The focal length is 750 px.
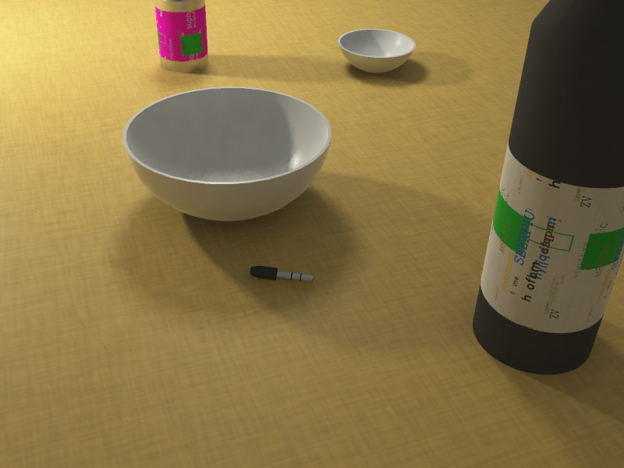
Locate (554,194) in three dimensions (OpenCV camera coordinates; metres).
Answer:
(0.146, -0.024, 0.454)

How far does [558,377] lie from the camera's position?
53.2 cm

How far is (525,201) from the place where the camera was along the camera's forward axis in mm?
471

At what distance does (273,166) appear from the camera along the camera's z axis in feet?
2.434

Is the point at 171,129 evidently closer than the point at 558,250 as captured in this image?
No

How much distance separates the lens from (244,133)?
0.759 meters

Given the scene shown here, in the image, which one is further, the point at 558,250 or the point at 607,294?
the point at 607,294

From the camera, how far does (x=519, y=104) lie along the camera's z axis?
1.511ft

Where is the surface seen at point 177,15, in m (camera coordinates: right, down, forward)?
(-0.161, -0.261, 0.902)

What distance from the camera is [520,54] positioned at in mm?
1024

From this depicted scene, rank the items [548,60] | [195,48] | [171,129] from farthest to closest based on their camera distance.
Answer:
[195,48], [171,129], [548,60]

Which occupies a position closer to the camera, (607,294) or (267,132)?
(607,294)

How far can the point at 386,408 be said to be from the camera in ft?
1.654

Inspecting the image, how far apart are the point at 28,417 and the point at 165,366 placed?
95 millimetres

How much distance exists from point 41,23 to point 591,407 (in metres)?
0.907

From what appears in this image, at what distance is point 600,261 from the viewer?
0.478m

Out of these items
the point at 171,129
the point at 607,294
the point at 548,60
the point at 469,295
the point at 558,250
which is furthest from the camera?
the point at 171,129

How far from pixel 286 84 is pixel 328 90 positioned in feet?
0.174

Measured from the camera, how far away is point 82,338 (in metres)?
0.551

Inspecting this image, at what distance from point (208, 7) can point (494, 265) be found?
781mm

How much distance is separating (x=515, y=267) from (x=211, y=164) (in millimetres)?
354

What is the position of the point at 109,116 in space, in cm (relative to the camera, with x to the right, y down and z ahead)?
(-22.6, -13.1, 84.2)
